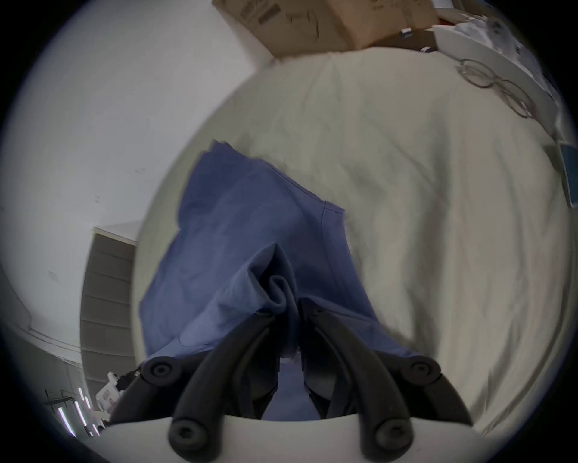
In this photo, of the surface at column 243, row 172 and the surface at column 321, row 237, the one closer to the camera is the surface at column 321, row 237.
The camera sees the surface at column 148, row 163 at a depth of sixty-nine centimetres.
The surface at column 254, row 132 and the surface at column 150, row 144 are seventy-nine centimetres apart.
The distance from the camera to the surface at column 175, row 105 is fifty-five centimetres.
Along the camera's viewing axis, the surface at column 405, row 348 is eight centimetres out.
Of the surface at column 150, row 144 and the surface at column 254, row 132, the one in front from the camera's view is the surface at column 254, row 132.
